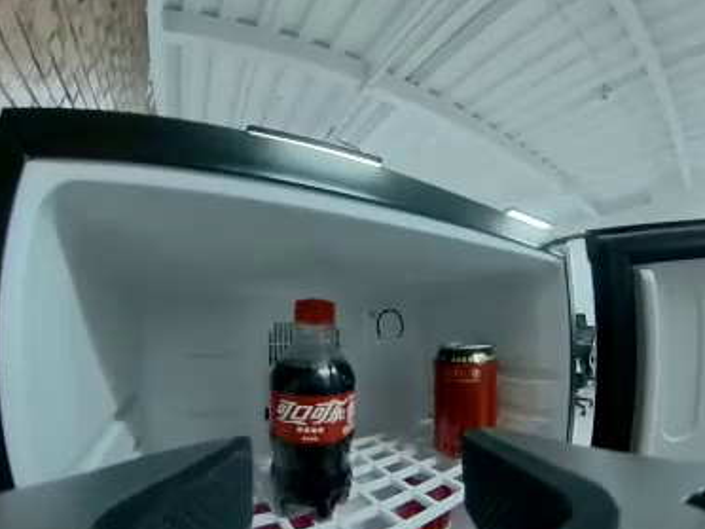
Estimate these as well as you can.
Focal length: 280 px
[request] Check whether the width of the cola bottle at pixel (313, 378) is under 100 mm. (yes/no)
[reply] Yes
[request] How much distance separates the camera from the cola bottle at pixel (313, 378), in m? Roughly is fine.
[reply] The cola bottle at pixel (313, 378) sits about 0.18 m away.
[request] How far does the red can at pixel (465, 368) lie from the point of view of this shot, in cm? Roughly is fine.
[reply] The red can at pixel (465, 368) sits about 25 cm away.
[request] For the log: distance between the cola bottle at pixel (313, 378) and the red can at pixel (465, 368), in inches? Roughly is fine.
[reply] ~6 in
